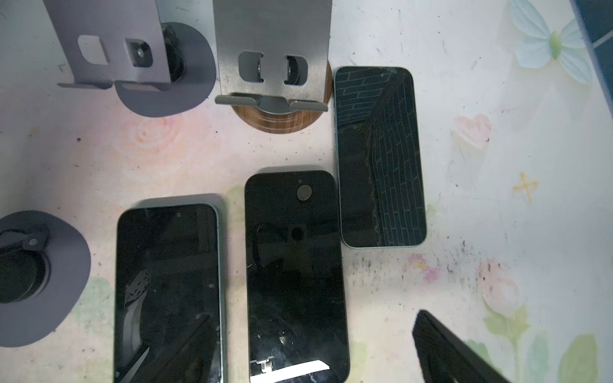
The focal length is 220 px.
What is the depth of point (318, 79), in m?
0.143
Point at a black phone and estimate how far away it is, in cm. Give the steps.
Location: (377, 137)
Opposite edges: (374, 67), (385, 246)
Size in the image = sqrt((385 - 374)^2 + (246 - 67)^2) = 179 px
True size ≈ 14.7 cm
Distance = focal length * true size / size in the image = 220 * 14.7 / 179 = 18.1 cm
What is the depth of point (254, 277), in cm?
16.0
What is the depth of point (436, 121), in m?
0.201
